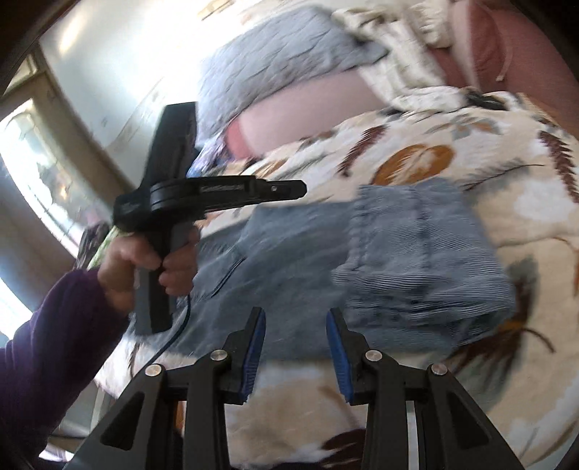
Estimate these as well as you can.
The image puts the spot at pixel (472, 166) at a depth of 22cm.
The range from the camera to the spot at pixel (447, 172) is 24cm.
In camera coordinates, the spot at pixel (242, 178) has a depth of 15cm.
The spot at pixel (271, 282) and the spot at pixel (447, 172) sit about 28cm from each other.
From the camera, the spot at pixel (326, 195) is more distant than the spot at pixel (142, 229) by 19cm.
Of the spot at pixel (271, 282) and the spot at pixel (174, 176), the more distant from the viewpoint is the spot at pixel (271, 282).
